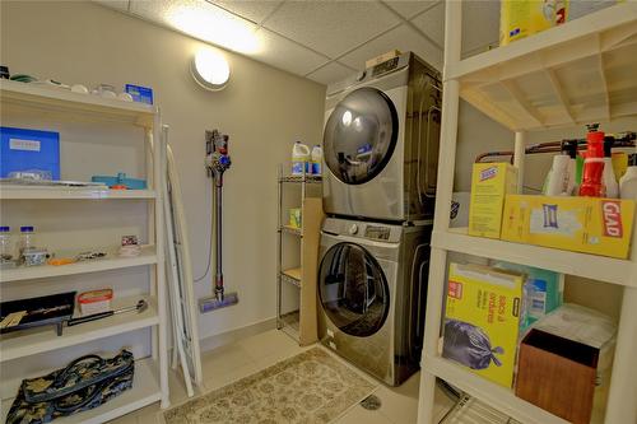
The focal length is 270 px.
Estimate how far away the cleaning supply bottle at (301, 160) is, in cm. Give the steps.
Endpoints: (299, 141), (299, 175)
True size: about 26.4 cm
Size in the image = 175 - 141 = 34 px
Depth = focal length * true size / size in the image = 270 * 26.4 / 34 = 209.6 cm
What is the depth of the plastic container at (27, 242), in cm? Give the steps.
Endpoints: (23, 225), (23, 255)
True size: about 14.7 cm
Size in the image = 255 - 225 = 30 px
Depth = focal length * true size / size in the image = 270 * 14.7 / 30 = 132.3 cm
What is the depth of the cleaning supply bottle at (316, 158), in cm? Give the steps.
Endpoints: (316, 145), (316, 175)
True size: about 24.1 cm
Size in the image = 175 - 145 = 30 px
Depth = focal length * true size / size in the image = 270 * 24.1 / 30 = 216.9 cm
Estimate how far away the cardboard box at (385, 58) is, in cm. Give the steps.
Endpoints: (365, 65), (400, 51)
True size: about 23.0 cm
Size in the image = sqrt((400 - 365)^2 + (65 - 51)^2) = 38 px
Depth = focal length * true size / size in the image = 270 * 23.0 / 38 = 163.4 cm
